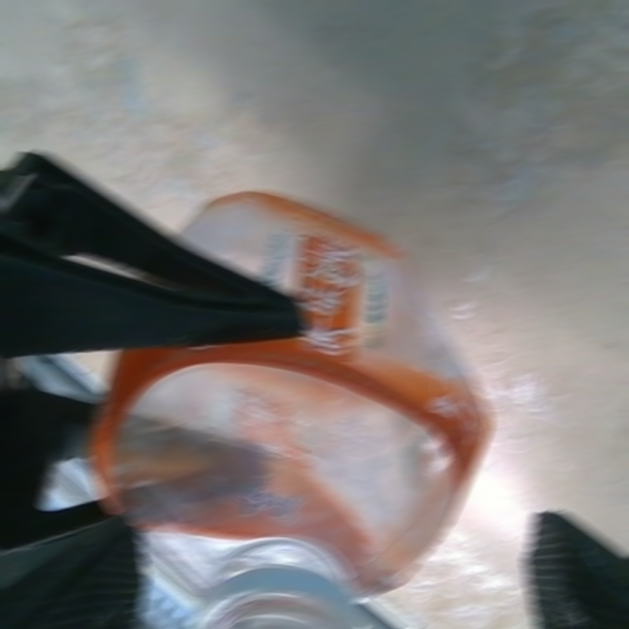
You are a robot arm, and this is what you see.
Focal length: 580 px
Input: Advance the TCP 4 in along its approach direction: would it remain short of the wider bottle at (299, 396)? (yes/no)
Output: No
